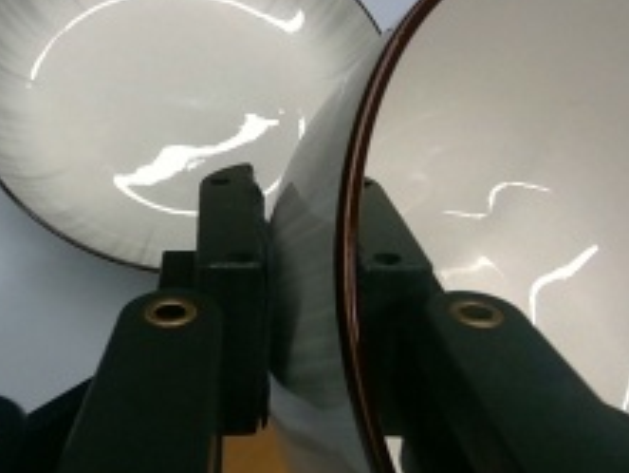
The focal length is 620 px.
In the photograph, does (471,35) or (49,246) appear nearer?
(471,35)

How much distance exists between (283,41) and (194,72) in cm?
4.5

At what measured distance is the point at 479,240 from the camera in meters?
0.14

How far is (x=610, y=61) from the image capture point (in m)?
0.11

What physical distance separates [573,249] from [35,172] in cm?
19.2

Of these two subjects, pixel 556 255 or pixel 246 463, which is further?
pixel 246 463

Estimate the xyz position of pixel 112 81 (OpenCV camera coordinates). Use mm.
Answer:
(-92, -70, 273)

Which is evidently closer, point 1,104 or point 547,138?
point 547,138

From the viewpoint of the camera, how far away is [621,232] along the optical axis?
12.8 cm

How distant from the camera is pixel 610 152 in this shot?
4.81 inches

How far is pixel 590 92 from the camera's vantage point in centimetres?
11.5

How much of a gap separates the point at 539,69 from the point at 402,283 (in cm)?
6.1

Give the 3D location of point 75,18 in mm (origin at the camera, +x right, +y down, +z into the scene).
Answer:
(-109, -99, 272)

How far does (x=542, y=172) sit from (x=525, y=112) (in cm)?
1.6

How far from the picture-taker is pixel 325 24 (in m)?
0.29

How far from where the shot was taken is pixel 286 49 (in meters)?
0.30

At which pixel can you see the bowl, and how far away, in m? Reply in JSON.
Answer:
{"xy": [564, 180], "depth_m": 0.129}

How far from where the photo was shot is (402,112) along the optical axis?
0.12 metres
